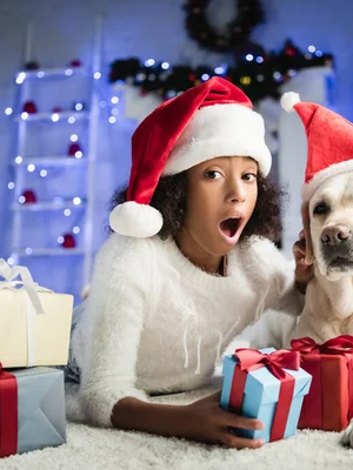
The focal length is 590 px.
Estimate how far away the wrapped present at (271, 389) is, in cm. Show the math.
Edge pixels: (266, 348), (266, 442)
True span: about 17.8 cm
Span in the image = 442 - 348 = 94 px
Distance from the camera = focal length * true span / span in the image = 590 * 17.8 / 94 = 111.7 cm
